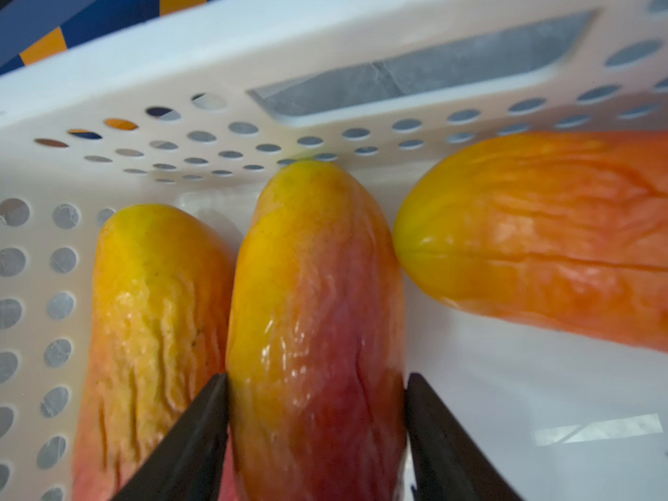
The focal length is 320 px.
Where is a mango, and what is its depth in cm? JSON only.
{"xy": [316, 322], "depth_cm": 7.6}
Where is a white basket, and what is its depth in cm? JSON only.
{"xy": [539, 390], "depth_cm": 10.6}
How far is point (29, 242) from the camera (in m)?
0.105
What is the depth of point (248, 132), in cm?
9.7
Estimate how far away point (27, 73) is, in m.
0.089
